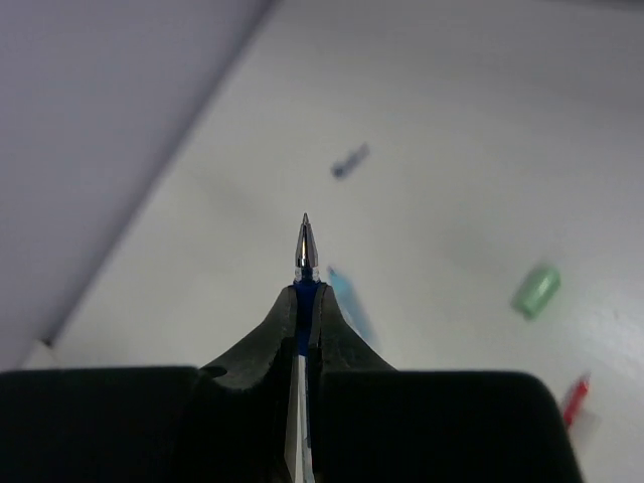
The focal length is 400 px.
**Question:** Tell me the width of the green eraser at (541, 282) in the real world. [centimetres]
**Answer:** about 2.5 centimetres

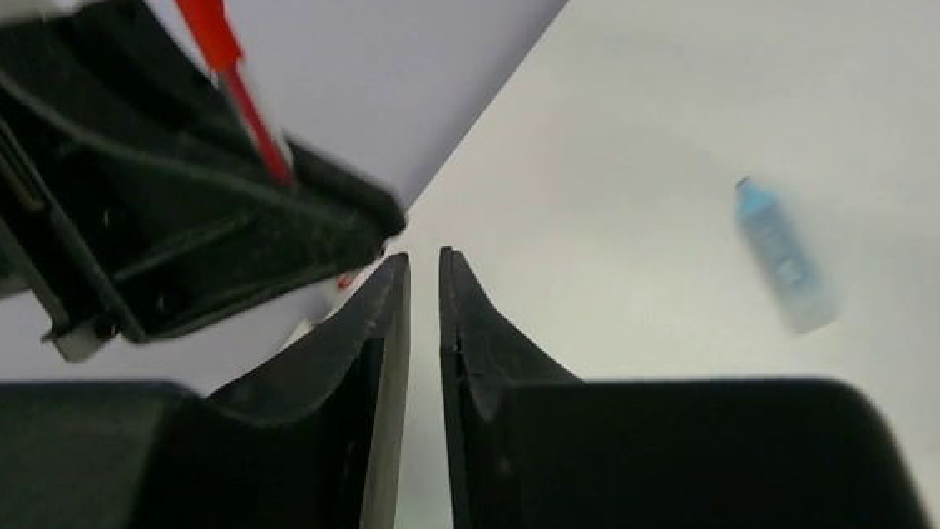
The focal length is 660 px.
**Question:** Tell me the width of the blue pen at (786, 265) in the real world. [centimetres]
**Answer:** about 2.4 centimetres

